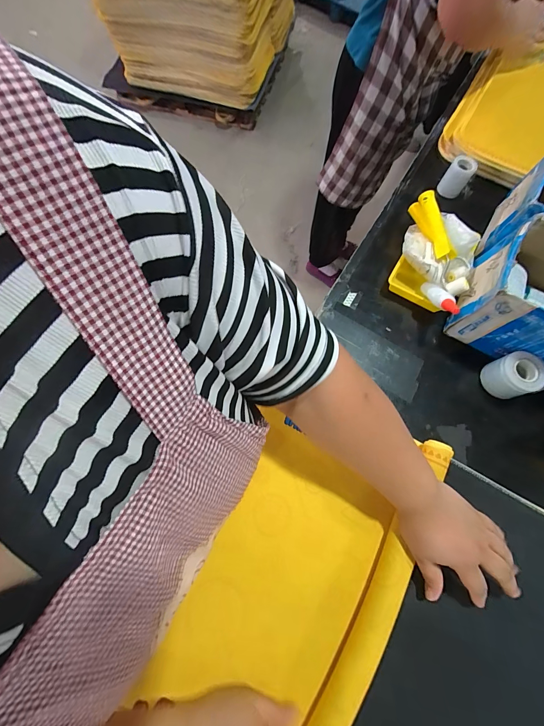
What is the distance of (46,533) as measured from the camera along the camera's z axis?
157mm

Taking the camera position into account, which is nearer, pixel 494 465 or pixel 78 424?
pixel 78 424

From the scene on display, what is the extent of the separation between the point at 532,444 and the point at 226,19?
6.476ft

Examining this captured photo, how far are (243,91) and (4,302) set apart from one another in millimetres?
2133

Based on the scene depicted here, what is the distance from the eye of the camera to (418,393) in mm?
531

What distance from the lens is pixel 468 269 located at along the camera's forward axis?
54.0 centimetres

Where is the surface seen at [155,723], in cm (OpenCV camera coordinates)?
(-11.2, 34.7, 30.5)

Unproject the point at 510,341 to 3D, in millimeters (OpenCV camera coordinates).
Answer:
(389, -35, 499)

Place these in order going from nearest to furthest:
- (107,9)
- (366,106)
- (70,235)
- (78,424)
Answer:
(70,235) < (78,424) < (366,106) < (107,9)

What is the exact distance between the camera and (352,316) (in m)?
0.579

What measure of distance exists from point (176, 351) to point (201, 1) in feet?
6.532

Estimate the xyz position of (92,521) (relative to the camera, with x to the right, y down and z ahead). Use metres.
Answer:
(-0.098, 0.086, 0.172)

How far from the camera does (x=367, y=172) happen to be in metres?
0.903

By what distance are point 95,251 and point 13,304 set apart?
38 millimetres

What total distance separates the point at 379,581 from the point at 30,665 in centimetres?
35.4

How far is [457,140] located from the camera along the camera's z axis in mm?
672

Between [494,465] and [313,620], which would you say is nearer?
[313,620]

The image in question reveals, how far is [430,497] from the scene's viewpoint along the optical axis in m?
0.356

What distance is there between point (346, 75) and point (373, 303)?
631mm

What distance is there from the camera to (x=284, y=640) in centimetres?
38.3

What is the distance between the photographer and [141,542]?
0.629ft

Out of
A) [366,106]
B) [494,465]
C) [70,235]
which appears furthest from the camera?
[366,106]

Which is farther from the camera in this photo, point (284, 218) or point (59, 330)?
point (284, 218)
